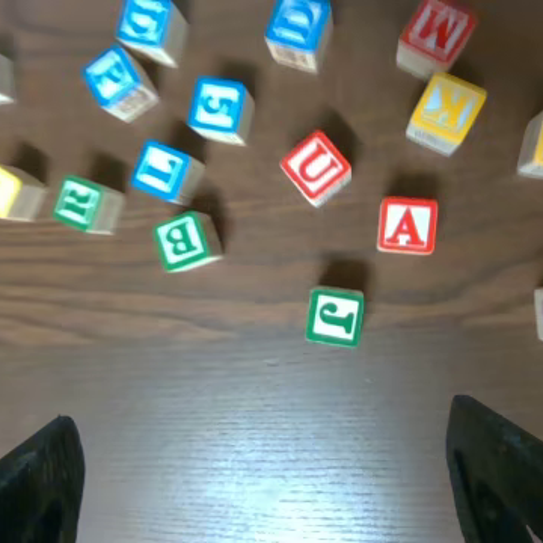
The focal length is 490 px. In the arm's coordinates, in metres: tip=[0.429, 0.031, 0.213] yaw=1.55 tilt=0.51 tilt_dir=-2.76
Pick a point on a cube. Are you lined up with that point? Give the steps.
Cube: at (337, 306)
Going straight down, the gripper lands at: (322, 341)
Offset right in the picture: about 0.009 m
Offset up in the picture: about 0.020 m
Picture right, in the arm's axes = (cos(yaw), sin(yaw)) = (cos(1.55), sin(1.55)) = (0.021, 1.000)
Picture up, in the arm's axes = (-sin(yaw), cos(yaw)) = (-1.000, 0.021)
Move = offset right * picture right + offset up * picture up = 0.009 * (0.021, 1.000) + 0.020 * (-1.000, 0.021) = (-0.020, 0.009) m
Target = tip + move = (0.429, 0.031) + (-0.020, 0.009) = (0.409, 0.040) m
Length of the move = sqrt((-0.020)^2 + 0.009^2) = 0.022 m
Lined up (within 0.02 m)? 0.022 >= 0.02, so no
